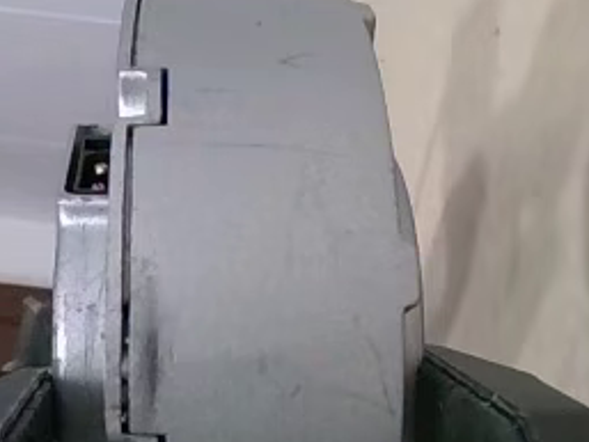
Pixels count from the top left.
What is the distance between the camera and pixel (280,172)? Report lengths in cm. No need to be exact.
Roughly 10 cm.
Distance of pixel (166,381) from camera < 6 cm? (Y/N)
N.
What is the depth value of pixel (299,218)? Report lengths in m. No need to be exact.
It's roughly 0.10 m from the lens.
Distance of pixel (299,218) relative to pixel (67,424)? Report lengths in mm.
32 mm
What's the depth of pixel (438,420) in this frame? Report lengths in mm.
The camera is 91 mm from pixel (438,420).
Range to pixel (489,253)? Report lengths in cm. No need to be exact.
It's about 28 cm away.
